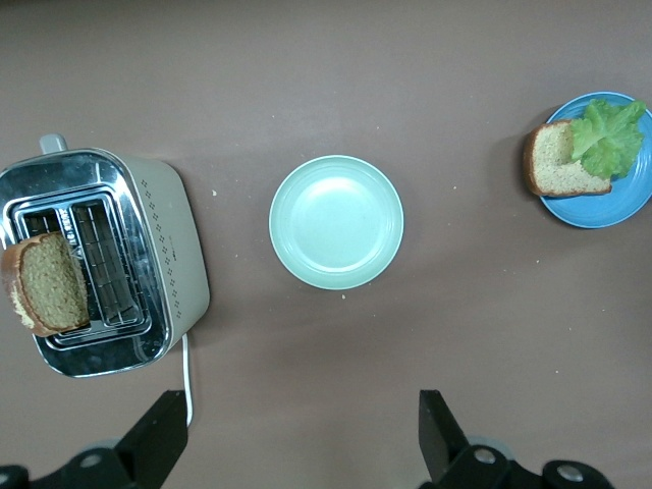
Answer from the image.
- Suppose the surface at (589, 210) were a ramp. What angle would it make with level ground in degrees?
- around 10°
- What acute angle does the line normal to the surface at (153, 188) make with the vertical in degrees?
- around 90°
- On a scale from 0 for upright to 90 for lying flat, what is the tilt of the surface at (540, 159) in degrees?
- around 88°
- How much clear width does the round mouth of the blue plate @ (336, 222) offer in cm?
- around 18.4 cm
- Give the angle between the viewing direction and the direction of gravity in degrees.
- around 7°
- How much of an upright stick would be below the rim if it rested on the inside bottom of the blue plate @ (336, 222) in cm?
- around 1.5 cm
